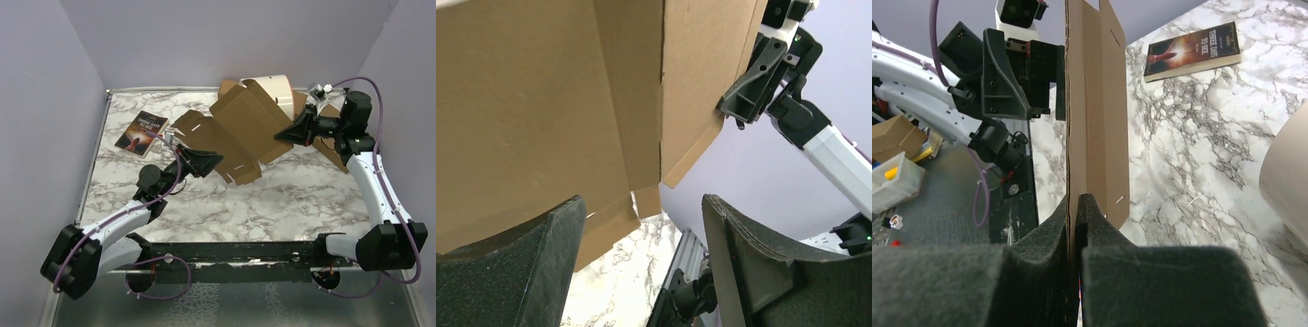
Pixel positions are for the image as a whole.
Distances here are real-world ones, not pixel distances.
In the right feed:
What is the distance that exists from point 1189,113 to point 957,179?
0.658 metres

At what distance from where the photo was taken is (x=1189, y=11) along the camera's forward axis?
0.748 meters

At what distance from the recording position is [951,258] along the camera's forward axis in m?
0.033

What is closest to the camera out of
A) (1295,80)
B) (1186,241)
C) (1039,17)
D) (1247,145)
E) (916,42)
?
(1039,17)

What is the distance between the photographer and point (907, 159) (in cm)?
81.9

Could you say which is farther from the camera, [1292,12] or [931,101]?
[1292,12]

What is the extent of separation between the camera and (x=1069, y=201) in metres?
0.115

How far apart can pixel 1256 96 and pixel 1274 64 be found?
8.7 cm

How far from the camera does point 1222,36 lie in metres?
0.620

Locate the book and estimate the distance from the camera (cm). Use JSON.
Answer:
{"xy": [1192, 51], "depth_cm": 63.5}

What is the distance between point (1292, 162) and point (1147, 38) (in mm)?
640

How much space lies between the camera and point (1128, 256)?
0.109 ft

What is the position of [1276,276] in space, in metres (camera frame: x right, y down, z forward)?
(0.243, 0.147, 0.347)

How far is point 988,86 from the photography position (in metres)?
0.310

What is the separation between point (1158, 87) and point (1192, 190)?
0.945ft

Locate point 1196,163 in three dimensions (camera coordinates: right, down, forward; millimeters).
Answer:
(190, -2, 486)

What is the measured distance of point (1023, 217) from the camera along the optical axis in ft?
1.959

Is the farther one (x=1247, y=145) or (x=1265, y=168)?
(x=1247, y=145)
